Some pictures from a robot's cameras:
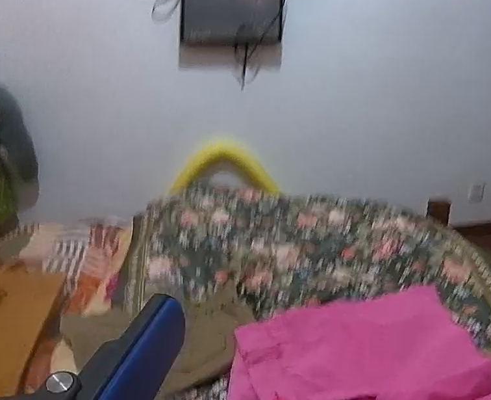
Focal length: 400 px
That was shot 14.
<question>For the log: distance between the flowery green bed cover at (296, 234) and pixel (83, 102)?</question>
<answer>1.17 meters.</answer>
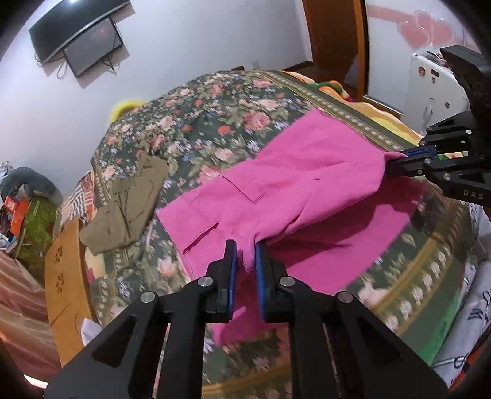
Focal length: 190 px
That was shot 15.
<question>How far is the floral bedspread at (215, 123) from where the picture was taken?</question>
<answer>0.39 meters.</answer>
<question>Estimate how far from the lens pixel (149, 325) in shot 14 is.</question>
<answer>0.11 meters.</answer>
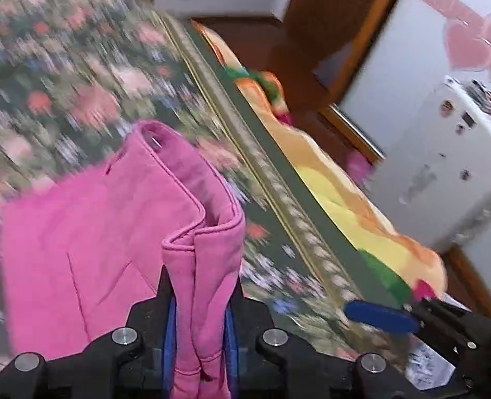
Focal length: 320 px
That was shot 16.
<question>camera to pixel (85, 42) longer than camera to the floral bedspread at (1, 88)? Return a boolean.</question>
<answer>True</answer>
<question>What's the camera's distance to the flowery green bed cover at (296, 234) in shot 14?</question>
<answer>0.85 meters.</answer>
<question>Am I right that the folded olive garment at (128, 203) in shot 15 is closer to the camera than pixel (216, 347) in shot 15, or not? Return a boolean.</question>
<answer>False</answer>
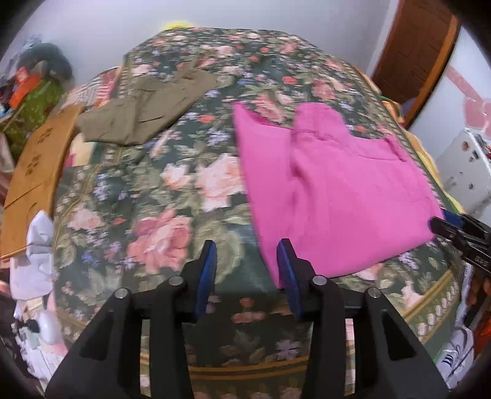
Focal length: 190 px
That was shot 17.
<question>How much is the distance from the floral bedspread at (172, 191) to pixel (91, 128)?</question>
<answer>0.30 meters.</answer>
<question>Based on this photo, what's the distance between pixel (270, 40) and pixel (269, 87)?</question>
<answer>0.36 meters.</answer>
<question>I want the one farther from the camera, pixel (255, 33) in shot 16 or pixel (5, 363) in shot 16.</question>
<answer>Pixel (255, 33) in shot 16.</answer>
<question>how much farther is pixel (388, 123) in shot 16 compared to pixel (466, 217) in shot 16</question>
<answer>0.48 meters.</answer>
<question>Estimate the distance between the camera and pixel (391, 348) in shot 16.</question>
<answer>0.26 meters.</answer>
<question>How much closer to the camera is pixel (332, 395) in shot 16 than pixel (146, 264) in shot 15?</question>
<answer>0.22 meters.</answer>
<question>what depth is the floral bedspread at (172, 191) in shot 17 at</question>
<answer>0.17 meters.</answer>
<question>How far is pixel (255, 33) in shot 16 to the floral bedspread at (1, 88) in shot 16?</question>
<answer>2.00 meters.</answer>
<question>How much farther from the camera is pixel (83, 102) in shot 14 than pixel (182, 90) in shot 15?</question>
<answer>0.93 meters.</answer>
